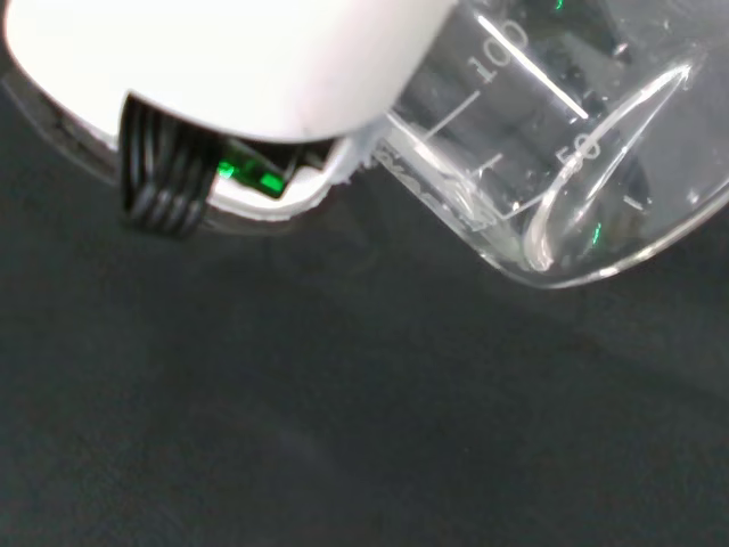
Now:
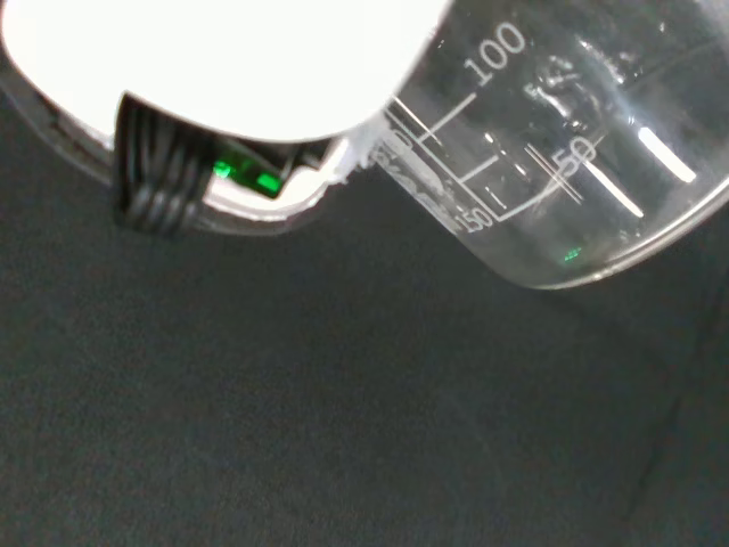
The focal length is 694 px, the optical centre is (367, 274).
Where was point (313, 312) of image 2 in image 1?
[363, 418]
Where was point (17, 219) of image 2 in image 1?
[53, 335]
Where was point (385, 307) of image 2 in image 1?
[450, 408]
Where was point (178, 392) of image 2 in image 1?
[209, 517]
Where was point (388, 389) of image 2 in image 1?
[465, 511]
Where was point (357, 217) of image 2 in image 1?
[406, 307]
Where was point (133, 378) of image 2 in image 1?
[160, 501]
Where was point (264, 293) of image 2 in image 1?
[305, 398]
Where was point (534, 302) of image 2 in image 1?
[648, 395]
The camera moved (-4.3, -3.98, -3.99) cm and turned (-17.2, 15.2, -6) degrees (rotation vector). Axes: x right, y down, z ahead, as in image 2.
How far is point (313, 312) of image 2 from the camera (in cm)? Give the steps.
Match in image 1: (363, 418)
Lens distortion: small
With the camera's turn undone = (363, 418) rotated by (17.2, -15.2, 6) degrees = (170, 197)
Shift in x = 170 - 313 = -143 px
Pixels from centre = 170 - 367 = -197 px
Depth = (focal length * move right - pixels from centre * move ahead) / shift = (694 * (-4.3) - (-197) * (-3.99)) / (-143) = (-2984.2 - 786.03) / (-143) = -3770.23 / (-143) = 26.4 cm
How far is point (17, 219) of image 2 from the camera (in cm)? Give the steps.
Match in image 1: (53, 335)
Lens distortion: small
With the camera's turn undone = (53, 335) rotated by (17.2, -15.2, 6) degrees = (-215, 63)
Shift in x = -215 - 17 = -232 px
Pixels from centre = -215 - 367 = -582 px
Depth = (focal length * move right - pixels from centre * move ahead) / shift = (694 * (-4.3) - (-582) * (-3.99)) / (-232) = (-2984.2 - 2322.18) / (-232) = -5306.38 / (-232) = 22.9 cm
